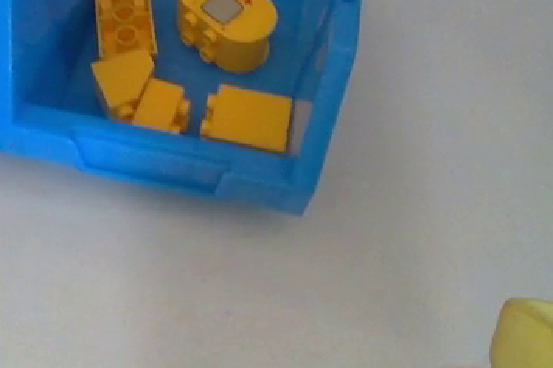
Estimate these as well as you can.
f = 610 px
Input: Sideways adjustment for the yellow-orange legos in mm? Reply in plain English.
Output: Something like 2mm to the left.
Input: What is the remaining forward travel for the fingers to reach the yellow-orange legos in mm? Reply in plain English.
Output: 266mm in the pointing direction.
